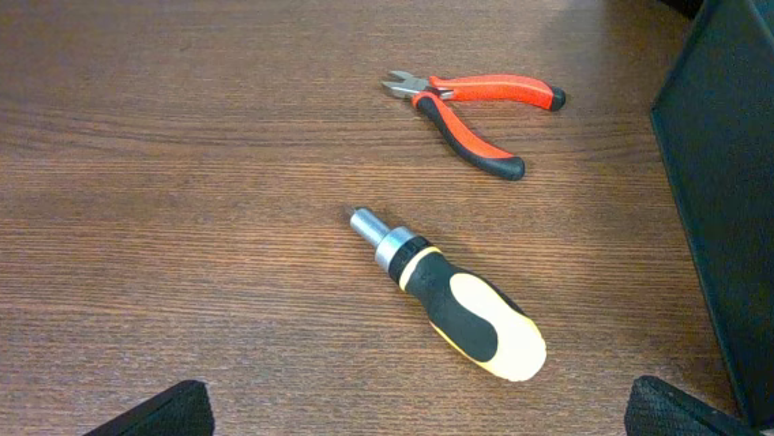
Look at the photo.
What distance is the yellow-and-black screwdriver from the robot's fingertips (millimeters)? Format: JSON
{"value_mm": 81}
